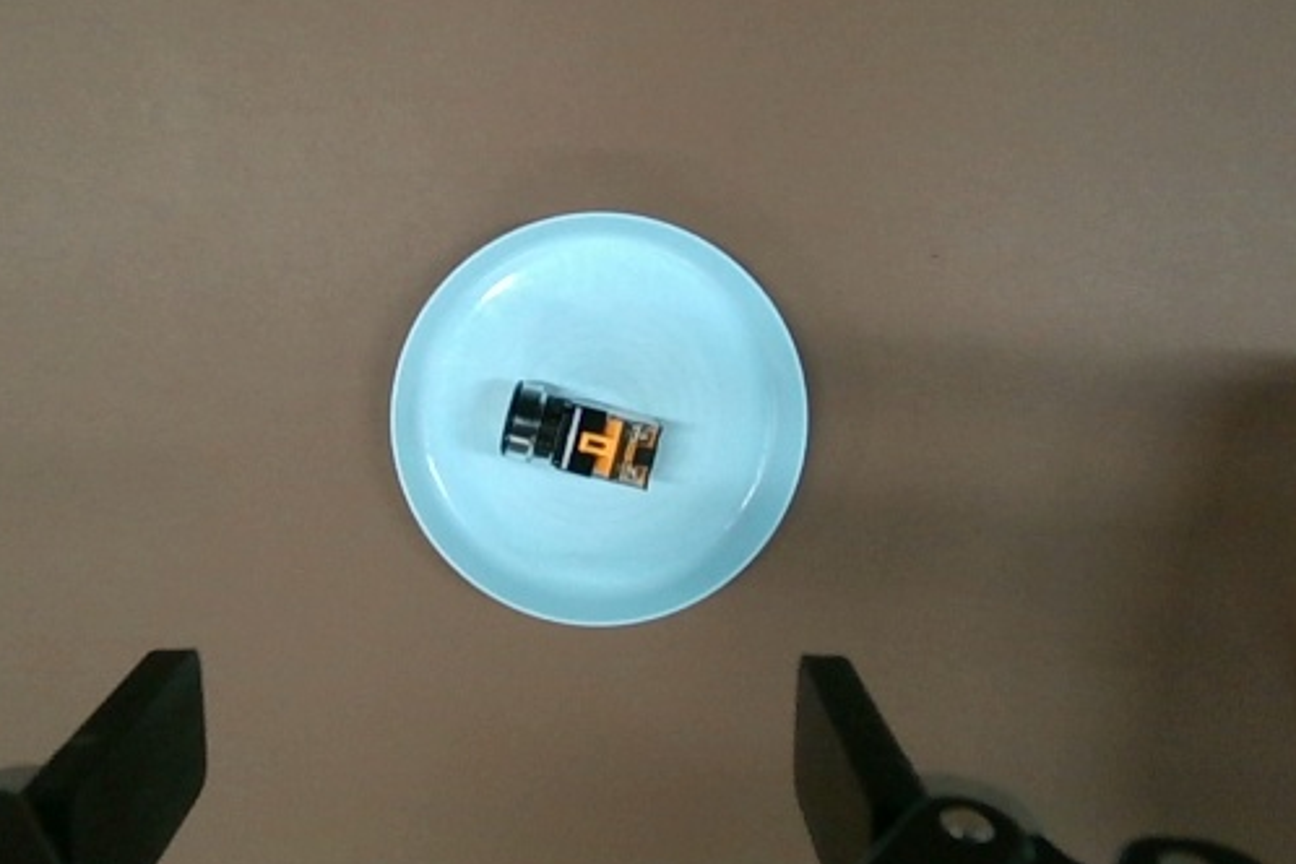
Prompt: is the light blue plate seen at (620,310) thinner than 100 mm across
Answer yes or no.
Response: no

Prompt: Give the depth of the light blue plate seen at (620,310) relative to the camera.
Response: 18.1 in

